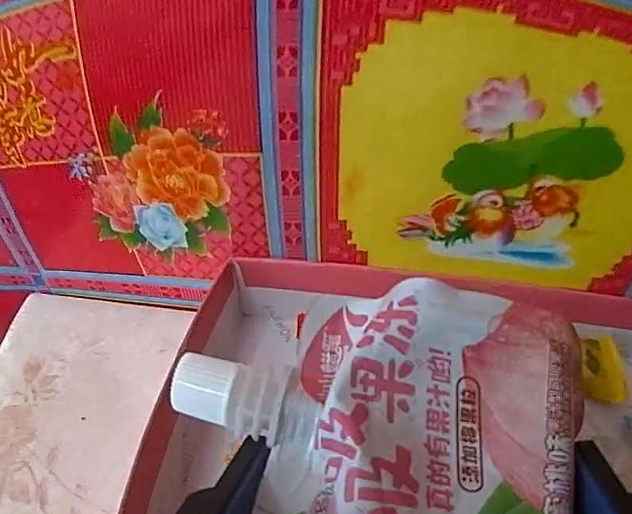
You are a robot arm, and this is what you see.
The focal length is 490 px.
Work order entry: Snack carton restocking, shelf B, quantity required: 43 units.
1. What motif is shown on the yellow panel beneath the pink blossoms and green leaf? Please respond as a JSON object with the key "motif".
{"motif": "a pair of colorful ducks"}
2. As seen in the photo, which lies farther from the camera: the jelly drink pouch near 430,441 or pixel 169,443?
pixel 169,443
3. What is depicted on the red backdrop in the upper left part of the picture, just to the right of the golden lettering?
It is a bouquet of flowers with green leaves.
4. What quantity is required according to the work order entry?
43 units
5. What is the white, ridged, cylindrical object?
A screw cap
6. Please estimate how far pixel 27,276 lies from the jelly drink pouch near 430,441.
approx. 23 centimeters
